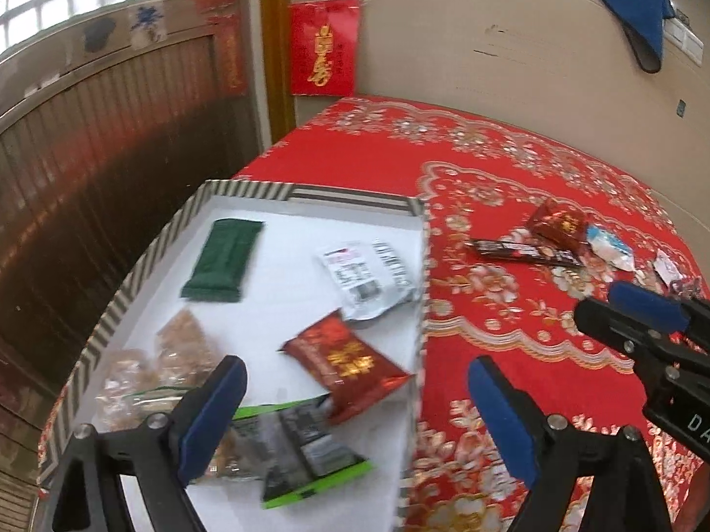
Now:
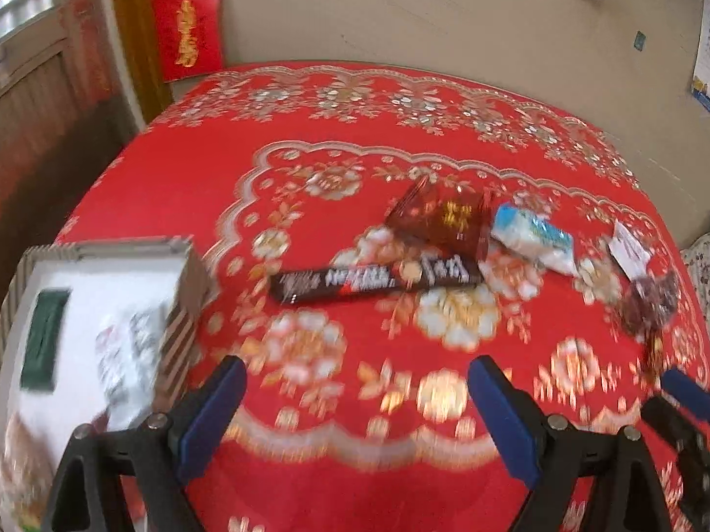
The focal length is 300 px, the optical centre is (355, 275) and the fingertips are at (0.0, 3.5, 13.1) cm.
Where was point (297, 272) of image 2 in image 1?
[484, 240]
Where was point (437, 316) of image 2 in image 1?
[562, 280]
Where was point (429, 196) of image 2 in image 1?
[554, 209]
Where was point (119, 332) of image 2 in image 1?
[358, 251]
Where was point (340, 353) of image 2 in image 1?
[516, 290]
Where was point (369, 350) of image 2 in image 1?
[531, 291]
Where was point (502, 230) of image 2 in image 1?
[592, 239]
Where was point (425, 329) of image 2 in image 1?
[557, 286]
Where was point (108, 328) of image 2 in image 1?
[340, 249]
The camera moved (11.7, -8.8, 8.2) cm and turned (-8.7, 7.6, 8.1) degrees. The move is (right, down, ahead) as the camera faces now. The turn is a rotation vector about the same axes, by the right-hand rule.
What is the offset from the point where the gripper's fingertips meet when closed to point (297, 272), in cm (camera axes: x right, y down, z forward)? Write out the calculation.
Same point in image 1: (484, 240)
Lens distortion: too large to triangulate
Estimated depth ~ 18.8 cm
Right of the camera = (x - centre x) * depth / focal length = (297 - 355) * 18.8 / 300 = -3.6 cm
Down from the camera = (y - centre y) * depth / focal length = (272 - 275) * 18.8 / 300 = -0.2 cm
Offset = (right, down, depth) - fingertips = (-3.6, -0.2, 18.8) - (0.0, 3.5, 13.1) = (-3.6, -3.7, 5.7) cm
Between the fingers? no
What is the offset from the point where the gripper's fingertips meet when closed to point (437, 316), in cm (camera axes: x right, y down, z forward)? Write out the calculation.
Same point in image 1: (562, 280)
Lens distortion: too large to triangulate
Estimated depth ~ 18.8 cm
Right of the camera ~ 5.3 cm
Down from the camera ~ 2.7 cm
Offset = (right, down, depth) - fingertips = (5.3, 2.7, 18.8) - (0.0, 3.5, 13.1) = (5.3, -0.8, 5.7) cm
Between the fingers? no
